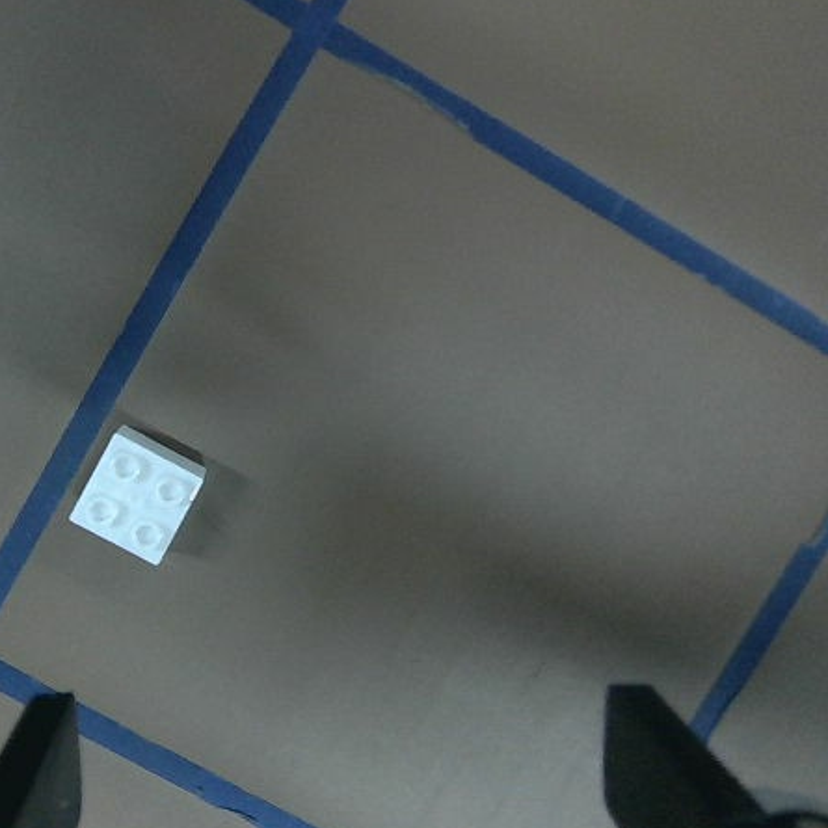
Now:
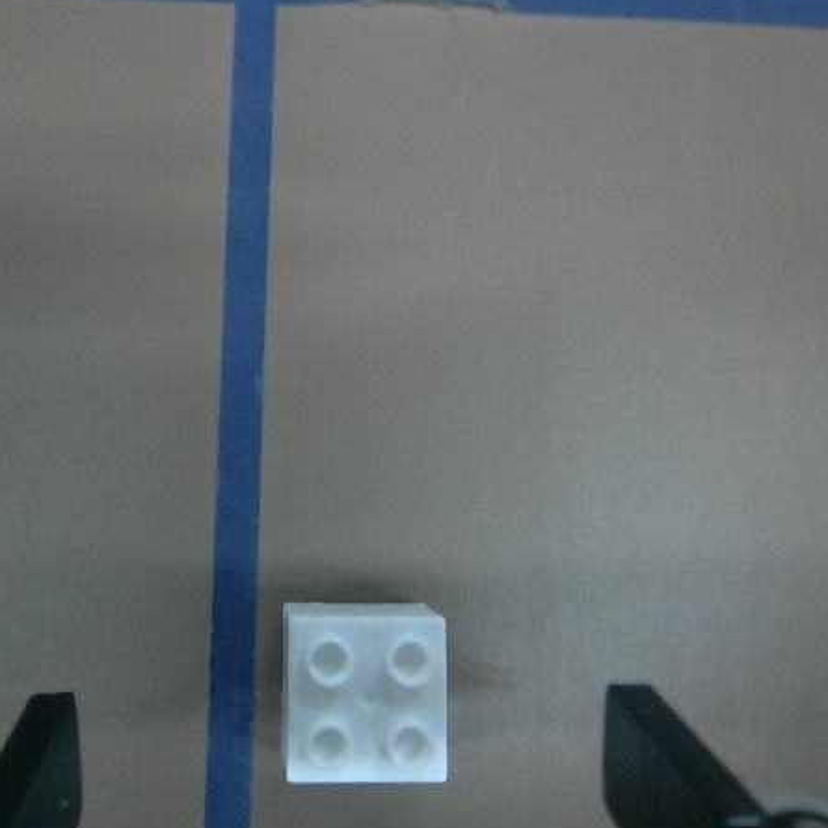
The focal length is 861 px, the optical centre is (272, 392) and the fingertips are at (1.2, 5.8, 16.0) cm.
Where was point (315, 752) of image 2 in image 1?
[90, 512]
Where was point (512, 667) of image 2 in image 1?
[234, 526]
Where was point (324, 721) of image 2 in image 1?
[104, 498]
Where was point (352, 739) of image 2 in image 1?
[115, 516]
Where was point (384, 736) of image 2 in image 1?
[133, 523]
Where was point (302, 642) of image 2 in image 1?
[114, 451]
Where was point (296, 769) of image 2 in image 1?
[76, 515]
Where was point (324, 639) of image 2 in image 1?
[128, 456]
